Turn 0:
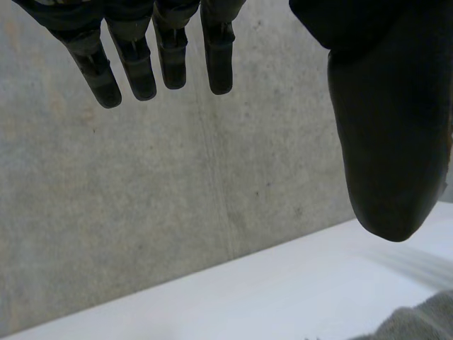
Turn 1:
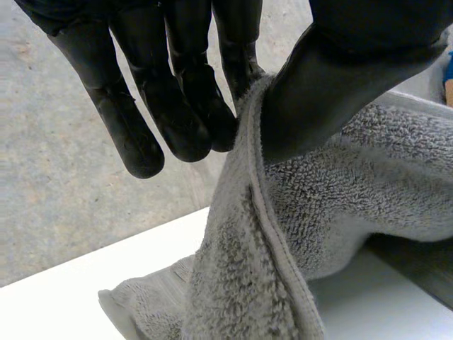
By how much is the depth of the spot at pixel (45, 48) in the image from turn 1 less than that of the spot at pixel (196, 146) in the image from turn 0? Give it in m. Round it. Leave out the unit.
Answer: 0.14
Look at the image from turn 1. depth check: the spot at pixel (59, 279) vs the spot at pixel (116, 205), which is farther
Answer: spot at pixel (116, 205)
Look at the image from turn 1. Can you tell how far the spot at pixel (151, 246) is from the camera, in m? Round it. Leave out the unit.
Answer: 0.54
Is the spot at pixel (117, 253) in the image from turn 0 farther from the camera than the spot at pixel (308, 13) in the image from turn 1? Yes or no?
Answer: No.
